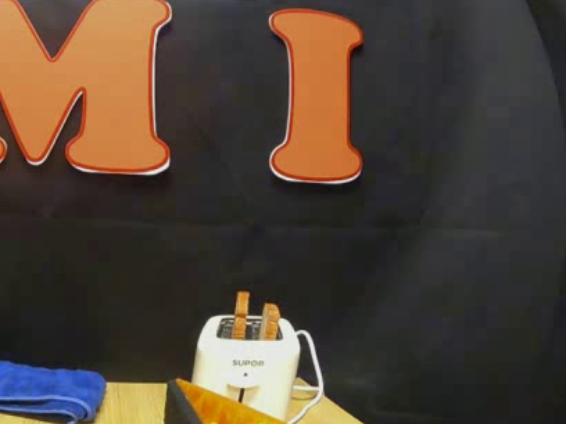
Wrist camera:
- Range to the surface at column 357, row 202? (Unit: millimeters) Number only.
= 722
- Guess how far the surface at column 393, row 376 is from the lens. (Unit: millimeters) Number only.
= 756
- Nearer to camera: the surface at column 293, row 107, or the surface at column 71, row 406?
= surface at column 71, row 406
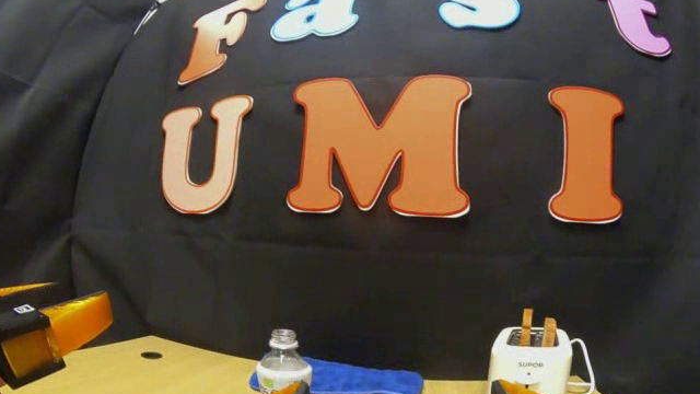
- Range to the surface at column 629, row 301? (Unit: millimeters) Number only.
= 493
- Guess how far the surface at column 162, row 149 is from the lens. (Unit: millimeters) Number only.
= 893
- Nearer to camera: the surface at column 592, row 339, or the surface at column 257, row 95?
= surface at column 592, row 339
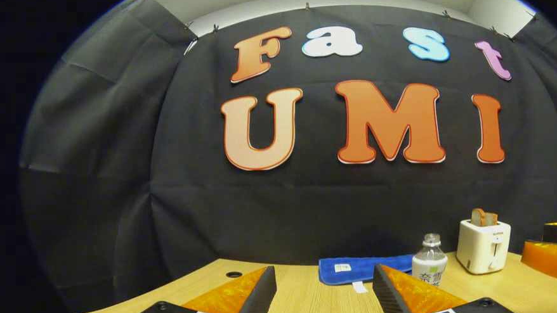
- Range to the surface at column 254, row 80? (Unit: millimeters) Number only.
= 771
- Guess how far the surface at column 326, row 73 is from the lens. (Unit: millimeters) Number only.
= 676
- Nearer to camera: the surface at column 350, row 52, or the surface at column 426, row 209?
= surface at column 426, row 209
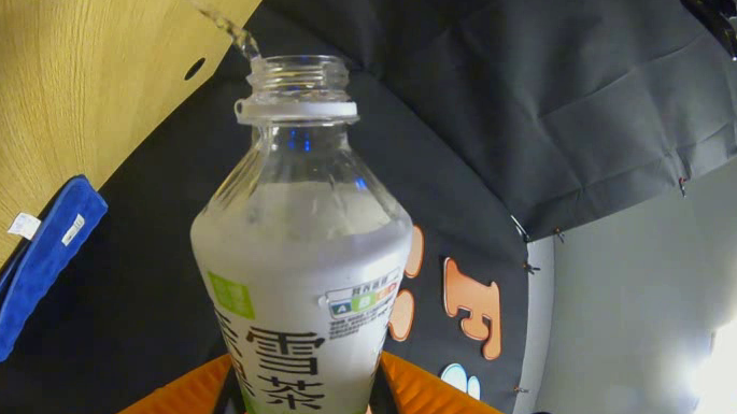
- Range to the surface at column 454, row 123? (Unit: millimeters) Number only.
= 1031
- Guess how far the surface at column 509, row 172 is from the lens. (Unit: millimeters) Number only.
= 1189
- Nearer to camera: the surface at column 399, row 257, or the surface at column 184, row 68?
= surface at column 399, row 257
